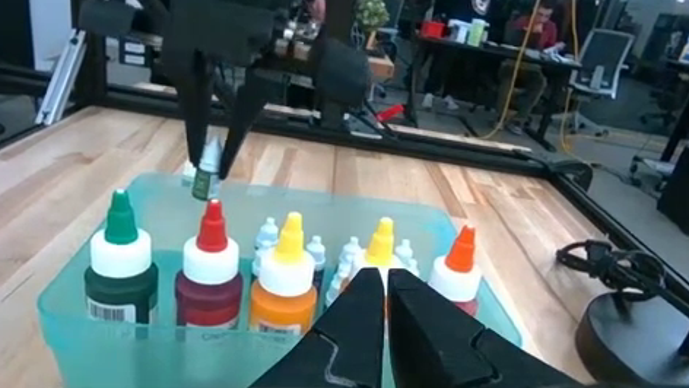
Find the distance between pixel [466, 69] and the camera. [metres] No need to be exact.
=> 3.7 meters
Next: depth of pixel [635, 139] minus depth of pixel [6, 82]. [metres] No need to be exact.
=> 3.3 meters
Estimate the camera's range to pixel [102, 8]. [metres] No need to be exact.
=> 0.3 meters
